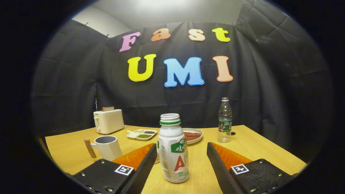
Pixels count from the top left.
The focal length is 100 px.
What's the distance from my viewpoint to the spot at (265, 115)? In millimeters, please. 583 mm
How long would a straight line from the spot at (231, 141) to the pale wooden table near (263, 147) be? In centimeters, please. 16.2 cm
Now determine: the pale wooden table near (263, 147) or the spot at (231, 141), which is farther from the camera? The spot at (231, 141)
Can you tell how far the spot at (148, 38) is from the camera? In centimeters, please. 108.3 cm
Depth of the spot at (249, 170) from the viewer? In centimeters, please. 4.5 cm
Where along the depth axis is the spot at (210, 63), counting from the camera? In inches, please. 35.1 in
